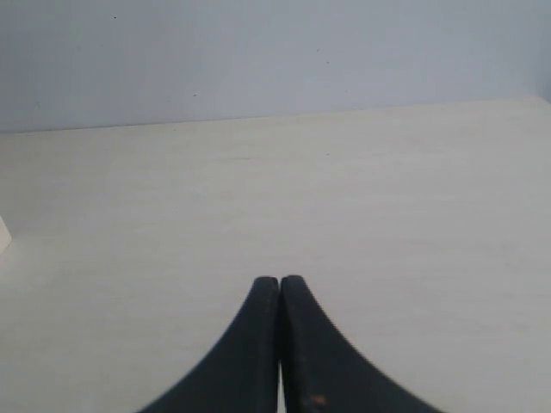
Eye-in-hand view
<question>Estimate depth: the surface at (x=171, y=269). Answer in mm.</question>
<answer>401 millimeters</answer>
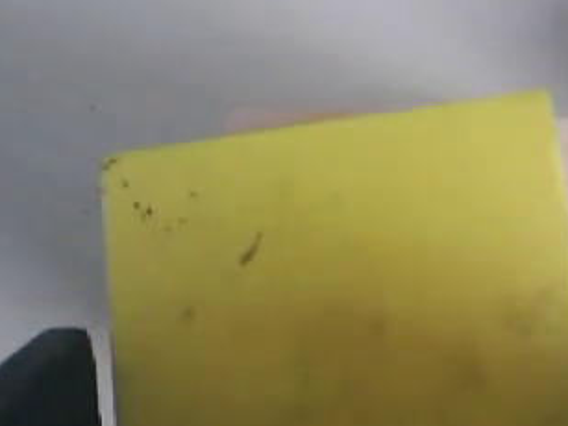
<question>Estimate depth: the surface at (x=483, y=356). Answer in mm.</question>
<answer>107 millimeters</answer>
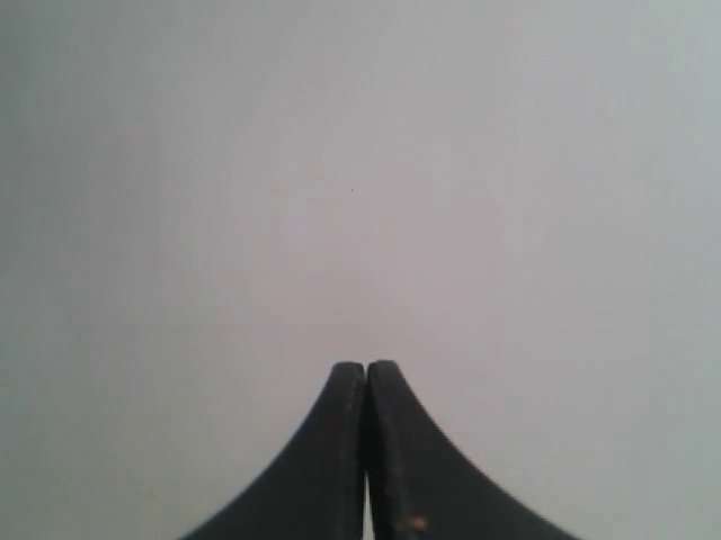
<question>Estimate depth: the surface at (x=241, y=506). Answer in mm.</question>
<answer>69 millimeters</answer>
